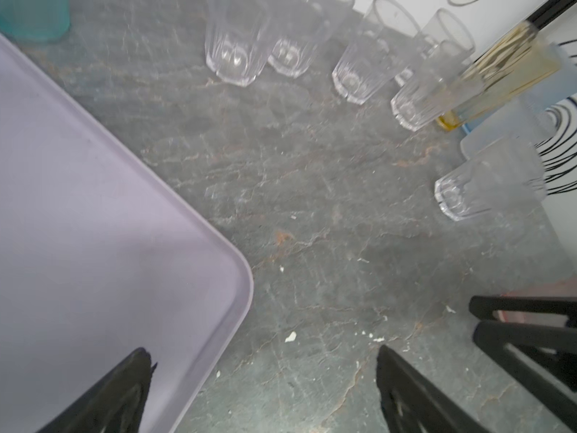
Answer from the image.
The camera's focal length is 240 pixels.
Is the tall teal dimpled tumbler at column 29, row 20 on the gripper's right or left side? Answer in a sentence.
For alignment with the tall teal dimpled tumbler at column 29, row 20, the direction of travel is left.
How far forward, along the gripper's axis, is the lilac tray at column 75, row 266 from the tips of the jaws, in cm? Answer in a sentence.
Along the tool axis, the lilac tray at column 75, row 266 sits beyond the tool tip by 7.1 cm.
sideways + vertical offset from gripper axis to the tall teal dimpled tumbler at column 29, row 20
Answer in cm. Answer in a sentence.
The alignment correction needed for the tall teal dimpled tumbler at column 29, row 20 in the end effector's frame is 19.0 cm to the left and 13.6 cm up.
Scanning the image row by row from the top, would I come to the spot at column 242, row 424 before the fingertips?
No.
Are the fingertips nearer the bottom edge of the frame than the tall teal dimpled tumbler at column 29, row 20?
Yes.
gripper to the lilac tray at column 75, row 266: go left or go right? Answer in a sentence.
To line up with the lilac tray at column 75, row 266, the gripper must shift left.
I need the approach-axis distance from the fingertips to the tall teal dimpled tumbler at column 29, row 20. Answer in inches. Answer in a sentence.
The forward offset of the tall teal dimpled tumbler at column 29, row 20 from the gripper's fingertips along the approach axis is 7.4 in.
